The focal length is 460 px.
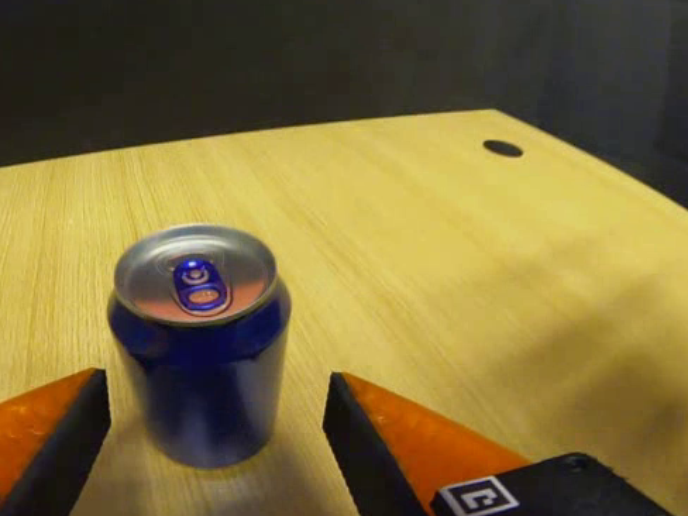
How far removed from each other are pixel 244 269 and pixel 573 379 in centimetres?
22.5

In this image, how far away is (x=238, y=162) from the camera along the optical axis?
421 millimetres

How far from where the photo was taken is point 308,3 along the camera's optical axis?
1.298 feet

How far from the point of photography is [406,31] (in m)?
0.47

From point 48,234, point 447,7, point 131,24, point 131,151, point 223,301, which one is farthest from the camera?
point 447,7

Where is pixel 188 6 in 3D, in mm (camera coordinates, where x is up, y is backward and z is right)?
(269, -344, -133)

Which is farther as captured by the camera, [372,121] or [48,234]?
[372,121]

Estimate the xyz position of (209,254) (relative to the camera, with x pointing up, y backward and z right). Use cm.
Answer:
(0.1, -13.6, -4.2)

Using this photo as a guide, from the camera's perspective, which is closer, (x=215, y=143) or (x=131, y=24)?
(x=131, y=24)

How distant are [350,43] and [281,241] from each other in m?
0.29

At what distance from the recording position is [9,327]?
0.695 feet

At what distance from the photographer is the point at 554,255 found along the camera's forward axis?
349mm

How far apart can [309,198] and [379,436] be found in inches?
11.49

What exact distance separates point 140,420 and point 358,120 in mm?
469

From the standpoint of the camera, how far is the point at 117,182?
367 mm

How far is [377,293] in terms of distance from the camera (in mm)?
290

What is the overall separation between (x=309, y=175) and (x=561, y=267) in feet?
0.80

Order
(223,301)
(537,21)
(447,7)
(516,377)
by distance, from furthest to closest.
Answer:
1. (537,21)
2. (447,7)
3. (516,377)
4. (223,301)

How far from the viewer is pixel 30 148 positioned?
370 mm

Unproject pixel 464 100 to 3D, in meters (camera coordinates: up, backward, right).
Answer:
(0.245, -0.603, 0.186)

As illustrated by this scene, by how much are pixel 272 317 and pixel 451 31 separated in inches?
20.88

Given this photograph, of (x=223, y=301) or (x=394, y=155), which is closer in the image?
(x=223, y=301)

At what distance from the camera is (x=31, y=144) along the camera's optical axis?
367 mm
